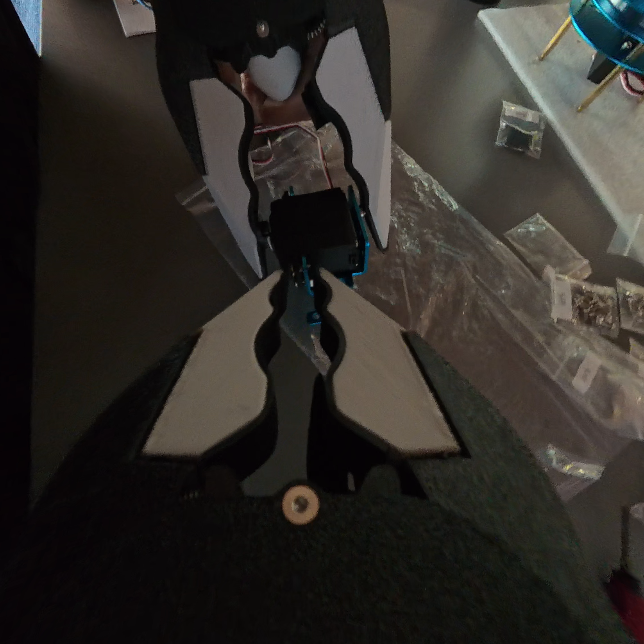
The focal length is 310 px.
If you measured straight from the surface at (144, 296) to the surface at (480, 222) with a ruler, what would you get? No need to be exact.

Best guess: 25 cm.

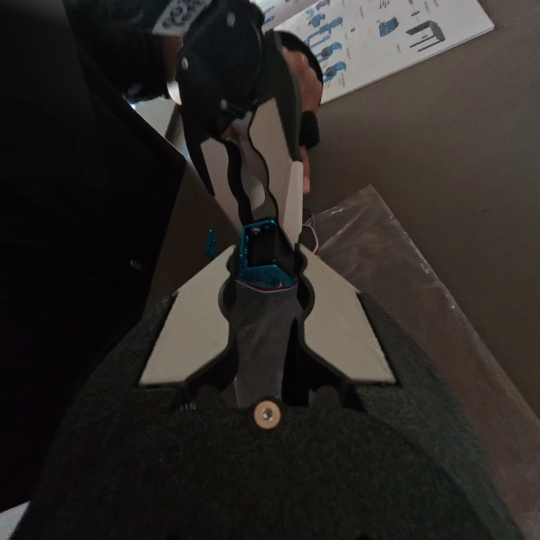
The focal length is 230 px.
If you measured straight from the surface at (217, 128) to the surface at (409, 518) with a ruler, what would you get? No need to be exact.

Best guess: 21 cm.

